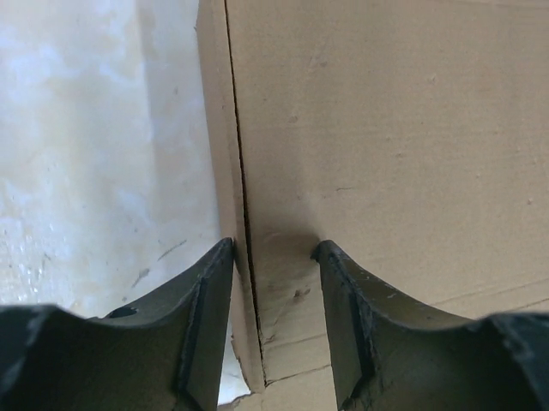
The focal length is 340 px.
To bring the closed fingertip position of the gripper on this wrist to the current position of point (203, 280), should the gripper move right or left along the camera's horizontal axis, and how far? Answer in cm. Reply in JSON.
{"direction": "left", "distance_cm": 2.3}

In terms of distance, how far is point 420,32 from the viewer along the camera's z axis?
0.159 meters

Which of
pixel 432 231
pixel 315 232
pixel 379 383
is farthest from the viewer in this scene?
pixel 432 231

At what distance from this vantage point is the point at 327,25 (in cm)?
14.4

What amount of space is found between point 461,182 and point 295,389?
0.134 m

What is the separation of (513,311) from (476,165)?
0.305 ft

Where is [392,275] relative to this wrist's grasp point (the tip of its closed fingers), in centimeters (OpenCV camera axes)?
(5.6, 1.6, 1.8)

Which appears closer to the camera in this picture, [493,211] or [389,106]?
[389,106]

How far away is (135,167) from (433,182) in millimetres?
158

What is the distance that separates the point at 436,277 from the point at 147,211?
0.161m

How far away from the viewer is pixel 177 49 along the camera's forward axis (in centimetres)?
18.2

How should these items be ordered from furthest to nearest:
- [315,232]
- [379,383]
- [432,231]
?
[432,231]
[315,232]
[379,383]

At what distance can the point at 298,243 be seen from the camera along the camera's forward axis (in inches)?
5.88

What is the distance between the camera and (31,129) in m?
0.165

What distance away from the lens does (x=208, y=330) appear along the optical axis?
0.325ft

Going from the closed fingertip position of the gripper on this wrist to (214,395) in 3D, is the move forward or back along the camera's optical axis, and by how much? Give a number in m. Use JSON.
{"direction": "back", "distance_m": 0.041}

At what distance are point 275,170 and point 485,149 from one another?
11.8 cm

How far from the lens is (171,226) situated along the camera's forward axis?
7.63 inches

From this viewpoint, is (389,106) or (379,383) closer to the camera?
(379,383)

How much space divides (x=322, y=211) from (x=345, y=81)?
59 millimetres

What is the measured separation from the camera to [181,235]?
197 mm

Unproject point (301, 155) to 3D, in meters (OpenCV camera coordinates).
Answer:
(0.010, -0.022, 0.146)

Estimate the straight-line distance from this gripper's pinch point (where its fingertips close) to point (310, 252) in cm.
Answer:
1.3

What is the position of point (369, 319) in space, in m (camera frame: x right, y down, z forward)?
(0.020, 0.025, 0.072)

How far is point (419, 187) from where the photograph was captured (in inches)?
6.56

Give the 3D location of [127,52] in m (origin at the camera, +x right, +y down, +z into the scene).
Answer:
(-0.080, -0.081, 0.174)

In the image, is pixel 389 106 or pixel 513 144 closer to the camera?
pixel 389 106
